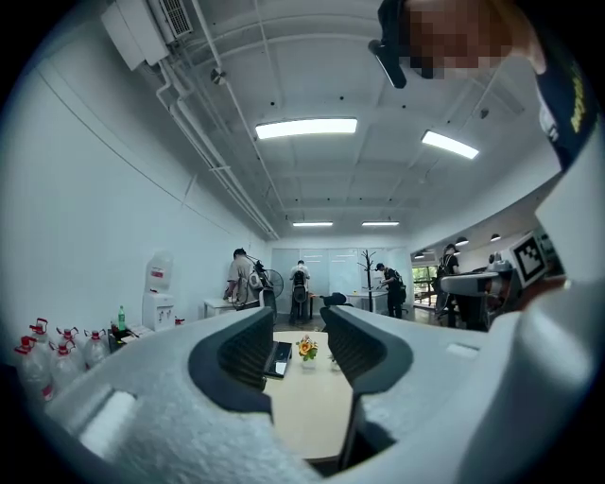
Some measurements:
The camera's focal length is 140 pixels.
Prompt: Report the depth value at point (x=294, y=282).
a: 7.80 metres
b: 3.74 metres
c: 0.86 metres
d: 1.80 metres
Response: b

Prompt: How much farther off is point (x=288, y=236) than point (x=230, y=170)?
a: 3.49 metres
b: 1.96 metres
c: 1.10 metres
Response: a

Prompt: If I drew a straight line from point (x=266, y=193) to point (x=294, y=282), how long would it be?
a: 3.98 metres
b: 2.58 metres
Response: b

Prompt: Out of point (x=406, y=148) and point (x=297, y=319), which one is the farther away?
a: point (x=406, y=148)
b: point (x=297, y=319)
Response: b

